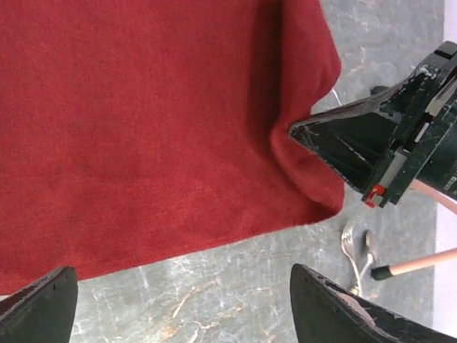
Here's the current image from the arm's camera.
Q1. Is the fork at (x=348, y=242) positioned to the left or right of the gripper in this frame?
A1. Hmm, right.

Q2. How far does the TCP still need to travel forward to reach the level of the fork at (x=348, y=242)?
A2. Approximately 237 millimetres.

